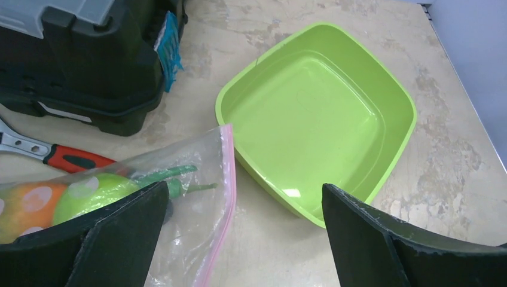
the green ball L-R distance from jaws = left 14 cm
